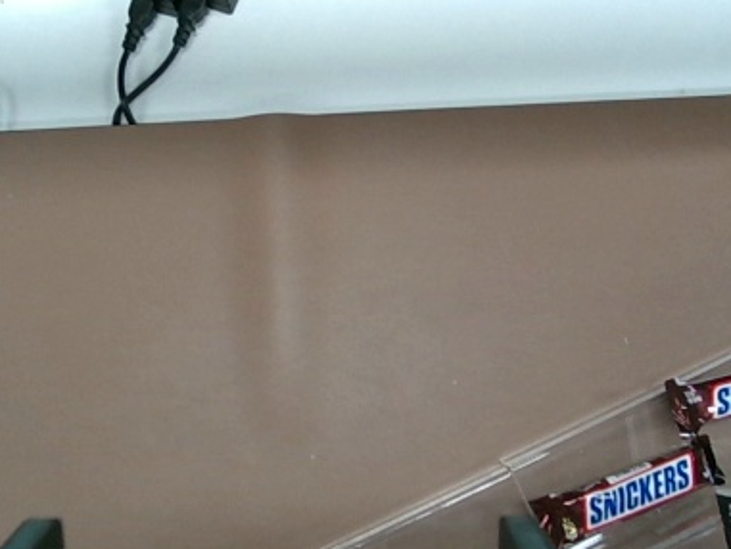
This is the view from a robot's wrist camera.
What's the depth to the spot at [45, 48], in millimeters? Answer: 641
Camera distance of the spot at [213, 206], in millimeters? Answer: 633
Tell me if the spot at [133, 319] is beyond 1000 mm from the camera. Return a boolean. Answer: false
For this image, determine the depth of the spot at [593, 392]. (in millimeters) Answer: 597
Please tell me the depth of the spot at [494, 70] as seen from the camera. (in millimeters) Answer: 671
